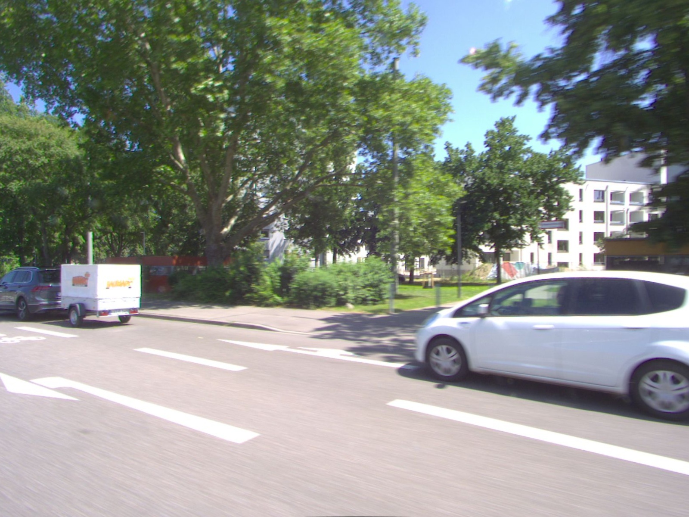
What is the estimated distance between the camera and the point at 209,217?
73.7 feet

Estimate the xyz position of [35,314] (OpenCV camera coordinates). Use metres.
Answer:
(-9.38, 1.63, 13.04)

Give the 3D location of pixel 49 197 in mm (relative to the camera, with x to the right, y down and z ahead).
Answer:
(-19274, -3800, 28278)

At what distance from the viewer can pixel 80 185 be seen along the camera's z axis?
26.1 metres

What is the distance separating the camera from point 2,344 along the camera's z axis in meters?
8.71

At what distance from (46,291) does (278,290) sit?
714cm

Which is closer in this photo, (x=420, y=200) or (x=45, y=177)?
(x=420, y=200)

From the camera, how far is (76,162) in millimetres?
26574

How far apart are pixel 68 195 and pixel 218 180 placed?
10769 mm

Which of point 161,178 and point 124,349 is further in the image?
point 161,178

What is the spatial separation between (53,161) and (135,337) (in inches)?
907

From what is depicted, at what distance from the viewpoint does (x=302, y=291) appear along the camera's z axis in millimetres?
15282

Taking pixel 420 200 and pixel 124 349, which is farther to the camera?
pixel 420 200

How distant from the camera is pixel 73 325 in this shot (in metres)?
11.9

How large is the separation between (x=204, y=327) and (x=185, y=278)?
27.8 feet

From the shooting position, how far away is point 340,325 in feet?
37.3

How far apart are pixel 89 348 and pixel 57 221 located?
26.5 meters

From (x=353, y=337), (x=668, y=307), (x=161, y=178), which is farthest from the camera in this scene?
(x=161, y=178)

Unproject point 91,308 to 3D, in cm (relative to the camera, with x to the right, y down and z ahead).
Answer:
(-685, 130, 1165)

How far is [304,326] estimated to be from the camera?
1129 centimetres

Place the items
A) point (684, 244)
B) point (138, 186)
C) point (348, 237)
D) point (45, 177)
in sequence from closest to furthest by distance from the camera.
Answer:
point (684, 244) < point (138, 186) < point (45, 177) < point (348, 237)

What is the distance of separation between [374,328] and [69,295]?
879 centimetres

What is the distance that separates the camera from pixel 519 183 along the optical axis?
32.0m
